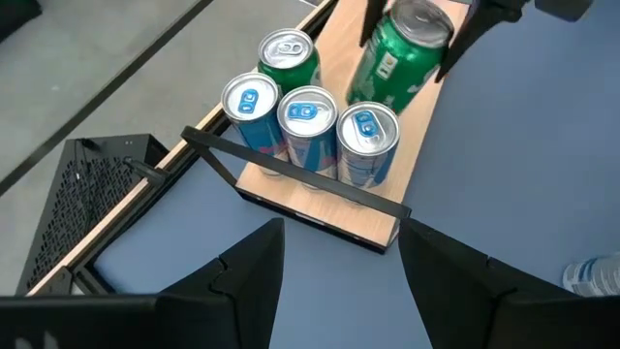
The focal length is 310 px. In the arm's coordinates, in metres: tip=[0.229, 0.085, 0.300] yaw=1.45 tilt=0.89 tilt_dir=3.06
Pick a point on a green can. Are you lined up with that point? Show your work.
Green can: pixel (401, 53)
Going straight down, the gripper lands at: (335, 325)
Error right in the picture ≈ 0.058 m
Error up in the picture ≈ 0.176 m
Picture right, in the arm's axes = (cos(yaw), sin(yaw)) = (cos(1.45), sin(1.45)) = (0.121, 0.993)
Picture up, in the arm's axes = (-sin(yaw), cos(yaw)) = (-0.993, 0.121)
Move = error right × picture right + error up × picture up = 0.058 × (0.121, 0.993) + 0.176 × (-0.993, 0.121) = (-0.168, 0.079) m
New position = tip + move = (0.229, 0.085) + (-0.168, 0.079) = (0.061, 0.164) m
Distance to move = √((-0.168)² + 0.079²) = 0.186 m
Lined up (within 0.02 m)? 0.186 ≥ 0.02, so no
